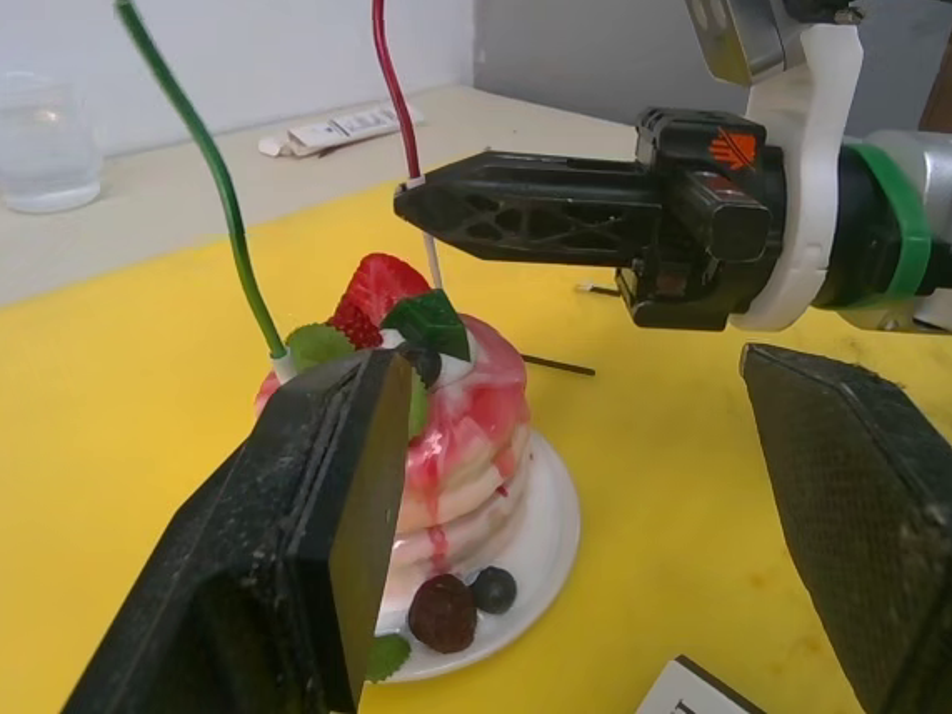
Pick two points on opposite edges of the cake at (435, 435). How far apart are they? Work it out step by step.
Physical size ~ 9.9 cm
Edges: (370, 256), (484, 568)
Size in the image = sqrt((484 - 370)**2 + (568 - 256)**2) = 332 px
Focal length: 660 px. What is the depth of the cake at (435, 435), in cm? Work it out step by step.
Depth = focal length * physical size / size in the image = 660 * 9.9 / 332 = 19.7 cm
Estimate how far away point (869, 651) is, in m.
0.068
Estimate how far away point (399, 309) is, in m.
0.177
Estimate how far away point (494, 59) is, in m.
0.938
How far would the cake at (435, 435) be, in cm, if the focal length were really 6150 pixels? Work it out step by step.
Depth = focal length * physical size / size in the image = 6150 * 9.9 / 332 = 183.4 cm
